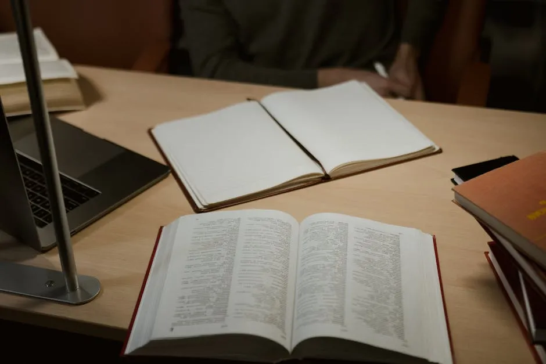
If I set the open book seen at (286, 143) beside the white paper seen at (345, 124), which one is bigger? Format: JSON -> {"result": "open book"}
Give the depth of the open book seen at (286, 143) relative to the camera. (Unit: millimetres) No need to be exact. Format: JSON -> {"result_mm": 1158}
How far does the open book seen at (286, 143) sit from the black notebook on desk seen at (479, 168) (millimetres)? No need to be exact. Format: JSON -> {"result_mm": 267}
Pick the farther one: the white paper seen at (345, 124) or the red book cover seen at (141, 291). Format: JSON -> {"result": "white paper"}
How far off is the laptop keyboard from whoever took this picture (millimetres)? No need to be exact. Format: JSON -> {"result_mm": 1065}
